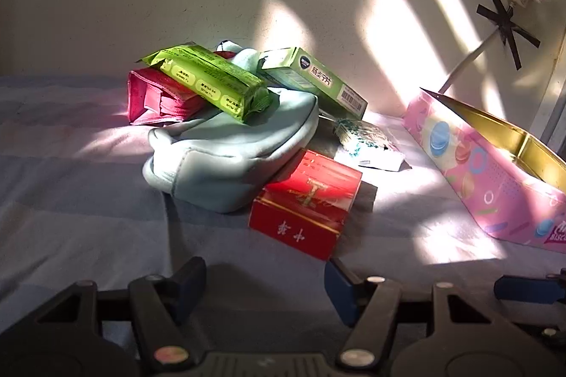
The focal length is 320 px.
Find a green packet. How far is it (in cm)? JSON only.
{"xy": [212, 82], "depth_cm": 27.2}
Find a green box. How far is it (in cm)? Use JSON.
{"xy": [314, 80], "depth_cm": 31.6}
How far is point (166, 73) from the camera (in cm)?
27.9
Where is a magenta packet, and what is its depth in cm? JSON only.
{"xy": [157, 99], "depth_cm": 27.4}
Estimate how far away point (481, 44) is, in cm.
44.0
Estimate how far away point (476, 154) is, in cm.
27.5
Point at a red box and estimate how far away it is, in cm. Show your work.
Position in the image: (306, 202)
Endpoints: (268, 183), (346, 219)
Size in pixels = sqrt((346 - 268)^2 + (219 - 183)^2) = 86 px
Physical size ≈ 5.4 cm
Depth = focal length * physical size / size in pixels = 320 * 5.4 / 86 = 20.1 cm
